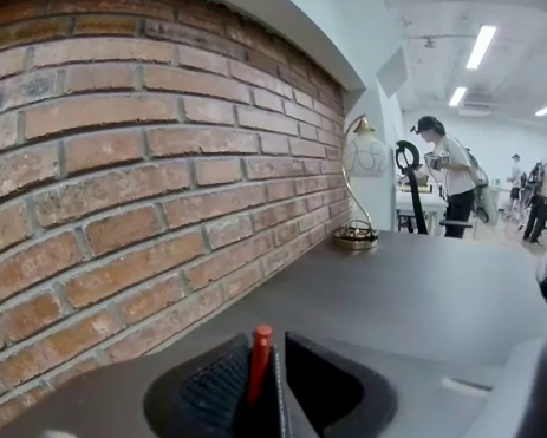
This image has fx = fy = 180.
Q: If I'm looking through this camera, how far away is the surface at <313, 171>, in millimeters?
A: 601
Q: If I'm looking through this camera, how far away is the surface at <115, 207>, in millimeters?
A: 196
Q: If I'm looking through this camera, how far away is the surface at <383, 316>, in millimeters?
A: 248
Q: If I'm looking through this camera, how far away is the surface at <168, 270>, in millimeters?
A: 252
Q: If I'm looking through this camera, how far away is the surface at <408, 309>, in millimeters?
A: 250
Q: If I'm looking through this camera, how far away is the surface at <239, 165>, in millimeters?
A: 365
